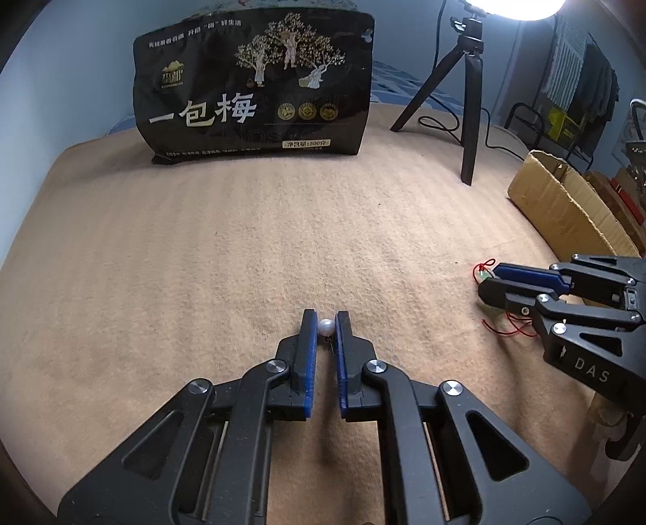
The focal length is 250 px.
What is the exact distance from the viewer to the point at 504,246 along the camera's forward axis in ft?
0.57

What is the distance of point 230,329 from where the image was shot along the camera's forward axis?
11.8 cm

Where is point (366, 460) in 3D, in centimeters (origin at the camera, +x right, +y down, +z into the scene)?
(1.9, 9.2, 8.1)

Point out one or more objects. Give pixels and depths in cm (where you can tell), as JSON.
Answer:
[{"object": "black snack bag", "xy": [254, 89], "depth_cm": 18.5}, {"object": "red cord", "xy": [505, 333]}, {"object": "small white pearl", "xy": [326, 326], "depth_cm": 12.0}, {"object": "black tripod", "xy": [468, 89], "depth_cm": 19.7}, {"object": "tan blanket", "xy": [242, 250], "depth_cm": 15.0}]

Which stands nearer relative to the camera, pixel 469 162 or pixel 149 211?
pixel 149 211

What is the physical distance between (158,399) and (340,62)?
27.6cm

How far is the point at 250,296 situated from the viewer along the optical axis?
0.13 meters

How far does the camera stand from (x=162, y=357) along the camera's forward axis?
10.1cm

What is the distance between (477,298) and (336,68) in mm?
220

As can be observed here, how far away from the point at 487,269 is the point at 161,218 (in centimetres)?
25.1

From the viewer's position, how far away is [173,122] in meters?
0.19

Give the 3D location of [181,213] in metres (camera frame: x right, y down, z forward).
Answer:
(-0.110, -0.032, 0.168)

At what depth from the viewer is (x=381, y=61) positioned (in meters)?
1.15

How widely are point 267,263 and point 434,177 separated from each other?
0.19 meters

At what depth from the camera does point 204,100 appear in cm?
18.1

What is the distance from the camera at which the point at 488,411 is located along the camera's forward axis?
0.05m

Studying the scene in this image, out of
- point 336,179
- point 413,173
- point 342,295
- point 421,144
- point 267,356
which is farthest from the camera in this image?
point 421,144

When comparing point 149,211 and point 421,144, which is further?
point 421,144
